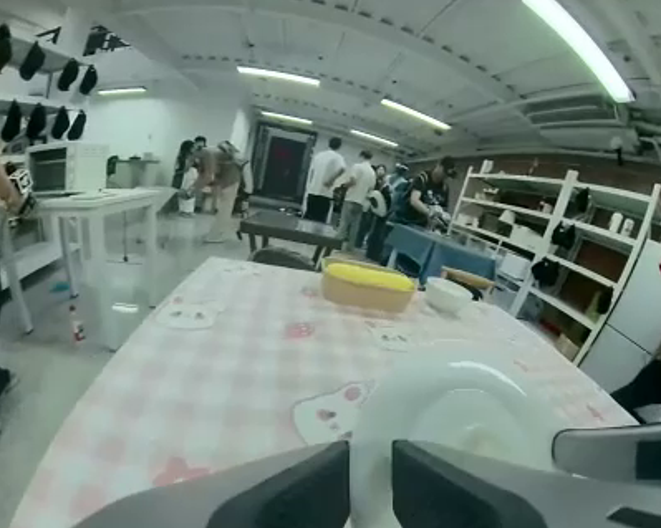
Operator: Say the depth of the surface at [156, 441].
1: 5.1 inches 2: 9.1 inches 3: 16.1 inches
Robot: 1
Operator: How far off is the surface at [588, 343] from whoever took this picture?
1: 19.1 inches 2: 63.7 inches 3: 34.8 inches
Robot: 2
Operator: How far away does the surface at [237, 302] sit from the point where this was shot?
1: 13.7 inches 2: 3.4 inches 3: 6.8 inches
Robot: 1
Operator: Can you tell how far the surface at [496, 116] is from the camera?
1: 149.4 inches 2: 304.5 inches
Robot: 1
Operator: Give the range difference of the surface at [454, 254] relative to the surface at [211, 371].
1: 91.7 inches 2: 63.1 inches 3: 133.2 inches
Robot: 2
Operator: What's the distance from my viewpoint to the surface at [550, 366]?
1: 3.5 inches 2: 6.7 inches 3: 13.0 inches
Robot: 3
